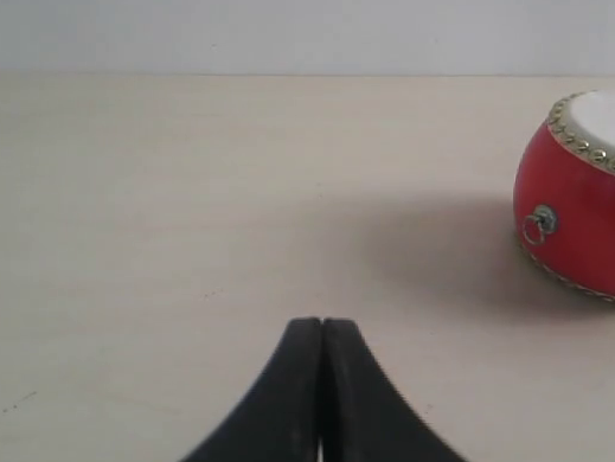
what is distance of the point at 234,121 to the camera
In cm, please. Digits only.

55.6

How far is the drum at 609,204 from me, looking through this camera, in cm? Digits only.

32.1

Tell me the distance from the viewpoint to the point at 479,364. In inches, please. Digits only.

13.0

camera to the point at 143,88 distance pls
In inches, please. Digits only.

24.0

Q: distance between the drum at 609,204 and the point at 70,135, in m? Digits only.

0.432

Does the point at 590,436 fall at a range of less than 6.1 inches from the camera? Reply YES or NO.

NO

